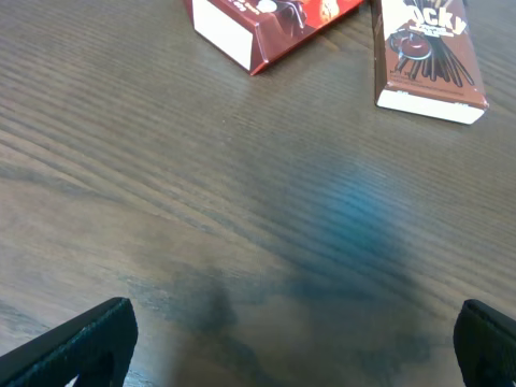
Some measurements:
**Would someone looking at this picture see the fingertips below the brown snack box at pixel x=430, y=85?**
yes

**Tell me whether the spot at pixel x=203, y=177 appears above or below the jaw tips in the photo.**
above

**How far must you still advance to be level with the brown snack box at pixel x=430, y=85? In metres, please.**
0.177 metres

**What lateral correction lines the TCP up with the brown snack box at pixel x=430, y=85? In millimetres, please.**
95 millimetres to the right

